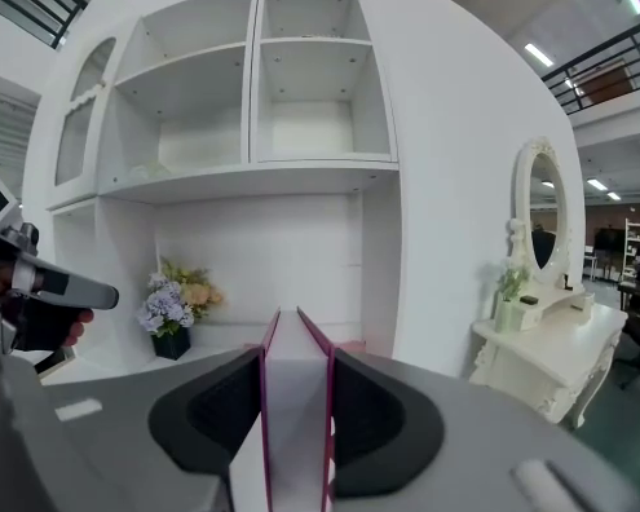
### What's the depth to the dark pot near x=171, y=343 in cm? No need to be exact.
46

### Estimate the camera's range to the point at x=354, y=279. In cm, please. No need to be exact.
63

### Distance of the point at x=327, y=354 from the lens in cm? No need to be exact.
10

### Can you tell me which is farther away, the point at x=453, y=291 or the point at x=186, y=330?
point at x=453, y=291

### Which is farther away in this picture, the point at x=431, y=363 or the point at x=316, y=141?
point at x=431, y=363

### Report the depth value at the point at x=405, y=255. In cm, please. No need to be exact.
38

### Please compute the straight-line distance between the dark pot near x=171, y=343 and the point at x=431, y=363. In cm, please. No need to be exact.
97

### What's the distance between the point at x=186, y=330 and the point at x=327, y=354 in cm? No need to be exact.
67

